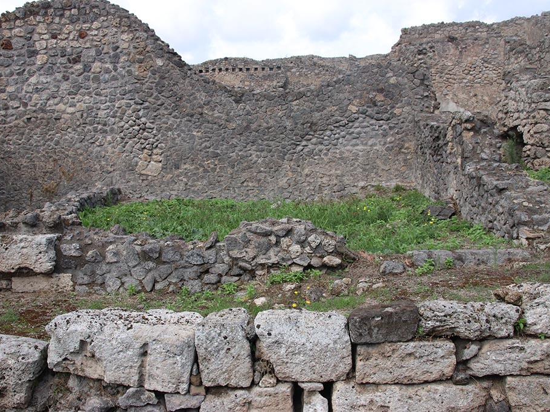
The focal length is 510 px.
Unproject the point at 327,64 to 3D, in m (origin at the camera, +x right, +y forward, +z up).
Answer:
(2.33, 22.78, 6.27)

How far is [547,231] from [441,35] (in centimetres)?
1532

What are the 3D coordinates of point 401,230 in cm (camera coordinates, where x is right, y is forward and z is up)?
(179, 726, -35)

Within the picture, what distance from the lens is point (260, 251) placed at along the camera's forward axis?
5455mm

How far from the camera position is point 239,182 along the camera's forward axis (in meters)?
11.6

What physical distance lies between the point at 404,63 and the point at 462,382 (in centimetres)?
1100

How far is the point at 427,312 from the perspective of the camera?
3.34m

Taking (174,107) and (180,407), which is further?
(174,107)

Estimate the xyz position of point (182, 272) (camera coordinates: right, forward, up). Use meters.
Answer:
(-1.00, 5.51, -0.72)

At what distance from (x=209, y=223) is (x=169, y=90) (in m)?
4.98

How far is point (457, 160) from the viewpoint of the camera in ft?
28.5

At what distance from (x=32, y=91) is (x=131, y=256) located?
8.17 m

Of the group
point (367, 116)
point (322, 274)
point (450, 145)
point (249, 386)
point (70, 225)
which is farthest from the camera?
point (367, 116)

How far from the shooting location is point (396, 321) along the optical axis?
3.32m

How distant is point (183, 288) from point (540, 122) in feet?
23.9

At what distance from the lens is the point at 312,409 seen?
3.33m

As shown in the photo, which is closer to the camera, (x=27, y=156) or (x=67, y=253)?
(x=67, y=253)

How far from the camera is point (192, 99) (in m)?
11.5

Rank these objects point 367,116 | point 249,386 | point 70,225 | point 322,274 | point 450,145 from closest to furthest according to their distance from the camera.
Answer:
point 249,386 → point 322,274 → point 70,225 → point 450,145 → point 367,116

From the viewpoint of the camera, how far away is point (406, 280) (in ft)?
16.3

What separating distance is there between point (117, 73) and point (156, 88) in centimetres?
99

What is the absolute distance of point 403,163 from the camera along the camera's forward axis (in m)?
11.2

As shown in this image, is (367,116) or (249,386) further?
(367,116)
